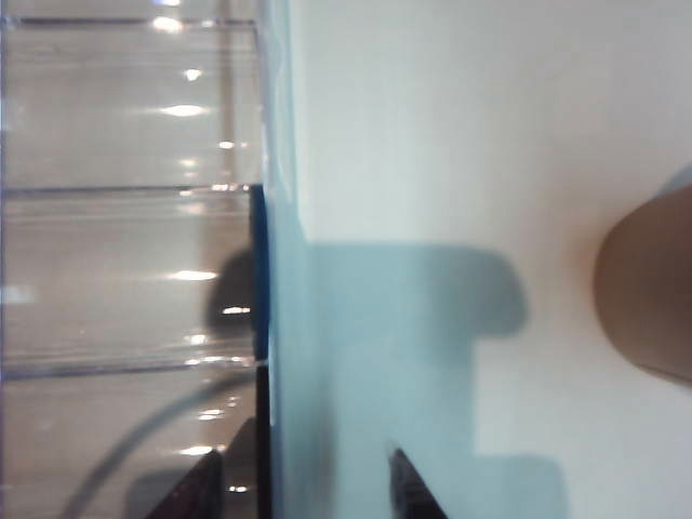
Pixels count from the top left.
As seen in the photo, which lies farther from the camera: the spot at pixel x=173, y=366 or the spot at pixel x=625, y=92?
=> the spot at pixel x=625, y=92
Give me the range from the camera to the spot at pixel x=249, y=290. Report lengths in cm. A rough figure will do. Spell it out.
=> thirteen centimetres
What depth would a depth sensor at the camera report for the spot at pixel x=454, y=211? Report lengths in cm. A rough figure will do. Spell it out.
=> fourteen centimetres
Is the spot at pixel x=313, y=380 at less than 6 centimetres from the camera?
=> no
